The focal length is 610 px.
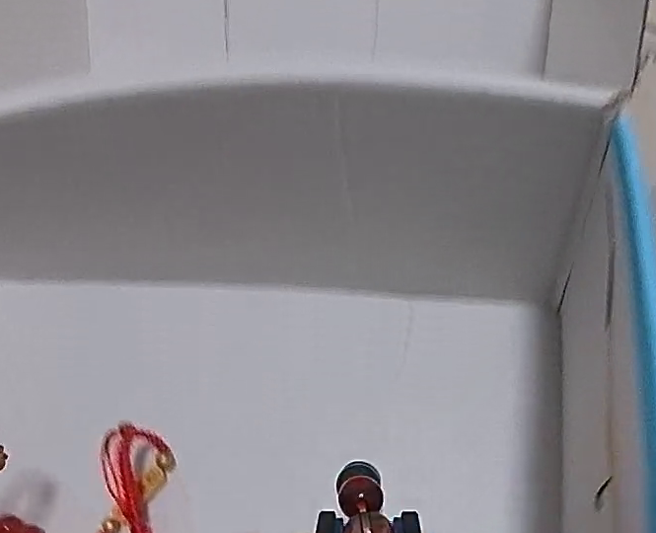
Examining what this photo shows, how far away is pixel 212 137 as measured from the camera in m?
0.228

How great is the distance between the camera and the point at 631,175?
6.45 inches

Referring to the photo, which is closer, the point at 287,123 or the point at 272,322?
the point at 287,123

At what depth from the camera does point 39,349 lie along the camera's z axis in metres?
0.301

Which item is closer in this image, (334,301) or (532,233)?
(532,233)

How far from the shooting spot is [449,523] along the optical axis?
0.219m

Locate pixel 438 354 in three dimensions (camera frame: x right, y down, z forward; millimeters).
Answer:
(49, 39, 266)

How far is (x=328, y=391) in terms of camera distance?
262mm

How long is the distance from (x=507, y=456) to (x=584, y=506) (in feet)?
0.188

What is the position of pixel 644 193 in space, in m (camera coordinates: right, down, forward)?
(0.091, -0.024, 0.159)

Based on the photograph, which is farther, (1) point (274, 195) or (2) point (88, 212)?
(2) point (88, 212)

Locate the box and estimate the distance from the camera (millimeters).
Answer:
(259, 176), 241 millimeters

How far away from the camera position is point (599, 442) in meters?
0.167

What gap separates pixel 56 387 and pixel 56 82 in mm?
242

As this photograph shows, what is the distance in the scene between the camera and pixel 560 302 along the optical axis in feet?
0.873

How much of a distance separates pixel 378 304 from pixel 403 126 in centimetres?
10.2

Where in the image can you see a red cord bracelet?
(131, 531)

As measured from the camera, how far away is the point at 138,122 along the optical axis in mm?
226

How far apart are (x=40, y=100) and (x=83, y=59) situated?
9.90 inches
